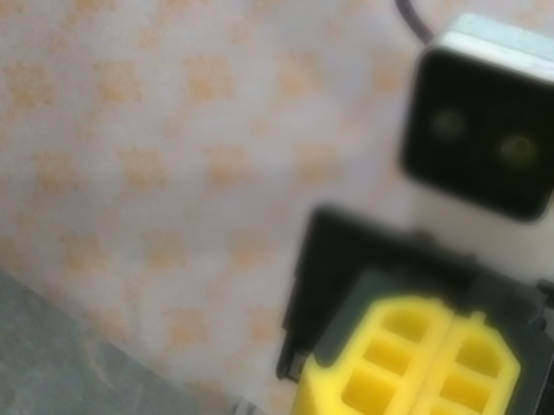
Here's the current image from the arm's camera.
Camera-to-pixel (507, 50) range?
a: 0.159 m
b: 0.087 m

a: 0.159 m

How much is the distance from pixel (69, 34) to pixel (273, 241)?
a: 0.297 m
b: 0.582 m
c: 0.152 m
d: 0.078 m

a: 0.297 m

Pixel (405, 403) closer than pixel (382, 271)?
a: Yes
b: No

a: Yes

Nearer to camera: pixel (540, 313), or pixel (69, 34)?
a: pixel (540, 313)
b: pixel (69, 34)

a: pixel (540, 313)

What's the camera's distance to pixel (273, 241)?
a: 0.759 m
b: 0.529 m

a: 0.759 m

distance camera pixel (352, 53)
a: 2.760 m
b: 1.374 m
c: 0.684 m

c: 0.684 m

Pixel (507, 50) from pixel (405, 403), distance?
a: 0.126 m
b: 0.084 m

b: 0.084 m

